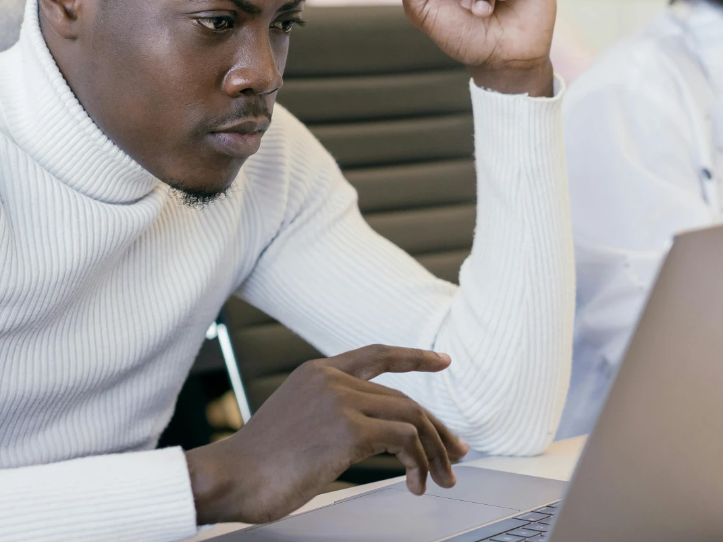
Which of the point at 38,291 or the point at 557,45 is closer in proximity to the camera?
the point at 38,291

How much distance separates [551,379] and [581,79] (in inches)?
23.0

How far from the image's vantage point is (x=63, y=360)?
1.18 meters

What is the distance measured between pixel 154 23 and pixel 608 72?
31.1 inches

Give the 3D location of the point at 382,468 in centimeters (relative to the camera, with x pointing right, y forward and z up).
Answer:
(2, 173, -22)

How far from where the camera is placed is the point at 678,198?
1639mm

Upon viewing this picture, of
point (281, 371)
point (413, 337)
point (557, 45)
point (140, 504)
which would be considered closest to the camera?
point (140, 504)

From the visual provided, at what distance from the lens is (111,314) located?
3.94ft

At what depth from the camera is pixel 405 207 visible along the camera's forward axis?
1935mm

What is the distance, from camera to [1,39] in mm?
2545

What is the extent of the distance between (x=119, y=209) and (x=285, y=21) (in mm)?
187

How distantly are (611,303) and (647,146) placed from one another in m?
0.18

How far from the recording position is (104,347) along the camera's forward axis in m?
1.20

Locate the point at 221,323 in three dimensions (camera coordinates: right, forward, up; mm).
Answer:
(-150, 1678, -57)

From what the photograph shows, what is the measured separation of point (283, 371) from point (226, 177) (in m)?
0.62

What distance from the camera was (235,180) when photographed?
1.31 meters

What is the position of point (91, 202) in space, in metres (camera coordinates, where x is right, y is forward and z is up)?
(-0.20, 1.15, 0.05)

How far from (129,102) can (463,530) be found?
1.24 feet

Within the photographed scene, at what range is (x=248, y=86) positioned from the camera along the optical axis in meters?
1.08

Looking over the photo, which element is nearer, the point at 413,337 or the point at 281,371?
the point at 413,337

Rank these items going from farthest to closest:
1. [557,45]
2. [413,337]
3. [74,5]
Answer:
[557,45], [413,337], [74,5]

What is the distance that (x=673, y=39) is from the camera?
180 centimetres

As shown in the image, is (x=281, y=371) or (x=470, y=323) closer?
(x=470, y=323)
